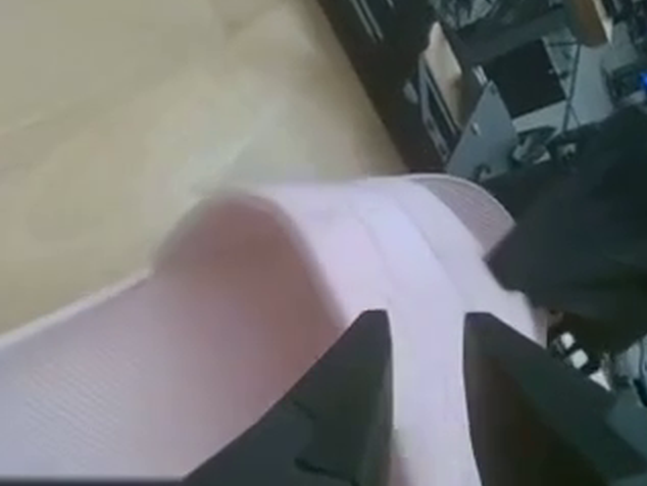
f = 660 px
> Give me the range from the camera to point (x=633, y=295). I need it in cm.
21.1 cm
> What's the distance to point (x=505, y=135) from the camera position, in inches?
21.7 in
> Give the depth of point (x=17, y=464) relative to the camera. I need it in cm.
18.2 cm
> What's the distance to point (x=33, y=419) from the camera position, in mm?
190 mm
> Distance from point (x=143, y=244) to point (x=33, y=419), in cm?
7.8 cm
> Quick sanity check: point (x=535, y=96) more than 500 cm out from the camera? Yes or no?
No
